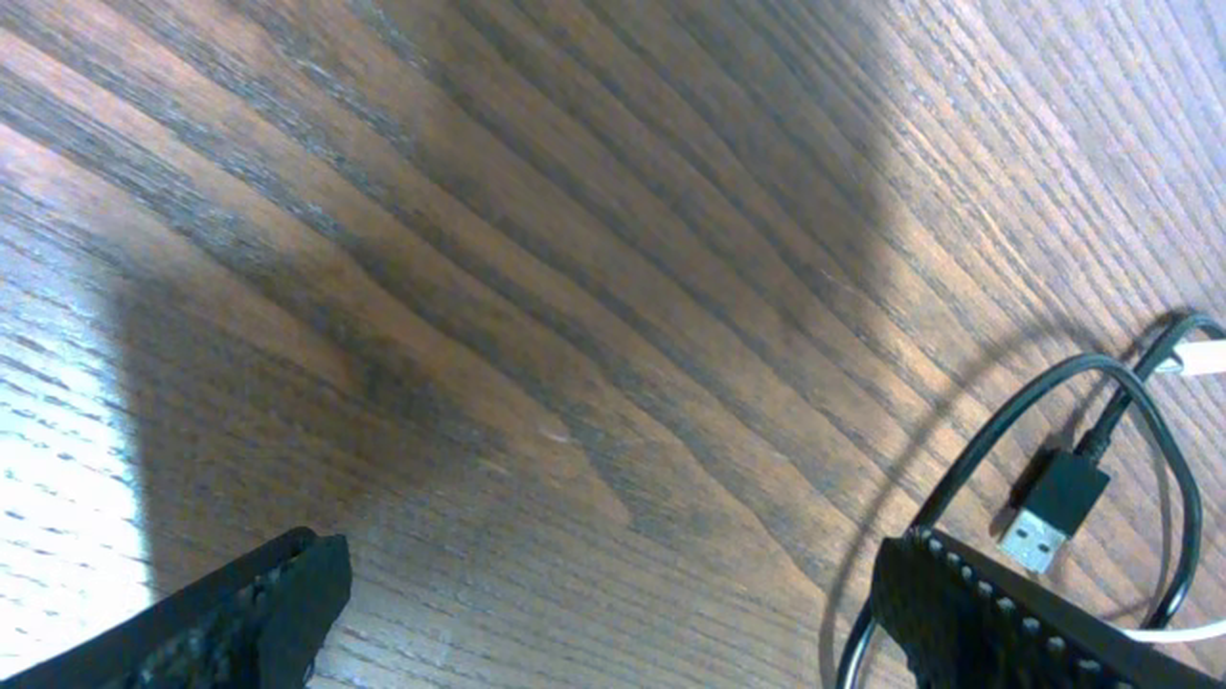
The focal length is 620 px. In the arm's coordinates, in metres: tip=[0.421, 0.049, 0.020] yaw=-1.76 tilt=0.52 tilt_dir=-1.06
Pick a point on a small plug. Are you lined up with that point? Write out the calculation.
Small plug: at (1066, 488)
Where the gripper would land: (554, 499)
Gap right in the image ≈ 0.147 m
Gap up in the image ≈ -0.016 m
Image right, in the arm's axes = (cos(yaw), sin(yaw)) = (cos(-1.76), sin(-1.76)) = (-0.188, -0.982)
Image up, in the arm's axes = (-sin(yaw), cos(yaw)) = (0.982, -0.188)
Move = gap right × image right + gap up × image up = 0.147 × (-0.188, -0.982) + (-0.016) × (0.982, -0.188) = (-0.043, -0.141) m
New position = tip + move = (0.421, 0.049) + (-0.043, -0.141) = (0.378, -0.092) m
Distance to move = √((-0.043)² + (-0.141)²) = 0.147 m
Lined up (within 0.02 m)? 0.147 ≥ 0.02, so no
